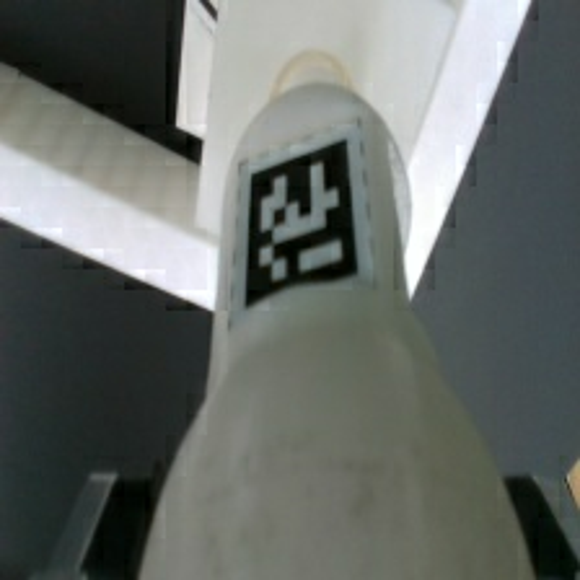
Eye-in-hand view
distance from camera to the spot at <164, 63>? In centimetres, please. The camera is 17.0 centimetres from the spot at <164, 63>.
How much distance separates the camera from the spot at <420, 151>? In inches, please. Looks like 5.8 inches.
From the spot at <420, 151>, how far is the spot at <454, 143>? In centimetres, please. Close to 1.2 centimetres.
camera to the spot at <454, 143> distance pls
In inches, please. Looks like 5.8 inches.
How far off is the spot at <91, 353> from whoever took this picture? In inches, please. Somewhere near 9.0 inches.
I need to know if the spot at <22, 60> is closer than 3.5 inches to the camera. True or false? false
